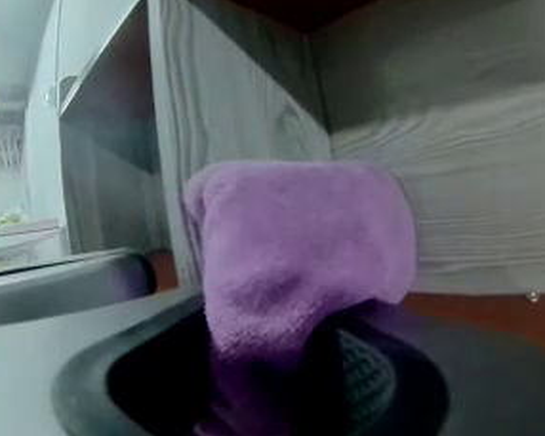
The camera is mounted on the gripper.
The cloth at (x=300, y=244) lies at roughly 3.3 inches from the camera.
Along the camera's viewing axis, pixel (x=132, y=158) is 15.9 inches out.
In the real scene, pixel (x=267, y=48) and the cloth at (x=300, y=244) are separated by 5.5 inches, point to point.
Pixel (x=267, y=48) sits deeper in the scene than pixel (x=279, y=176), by 2.9 inches.
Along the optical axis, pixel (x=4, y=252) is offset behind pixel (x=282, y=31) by 20.2 inches.
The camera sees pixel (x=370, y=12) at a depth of 6.5 inches.
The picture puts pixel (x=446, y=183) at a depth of 6.6 inches.
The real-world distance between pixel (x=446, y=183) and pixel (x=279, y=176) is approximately 5.2 inches.
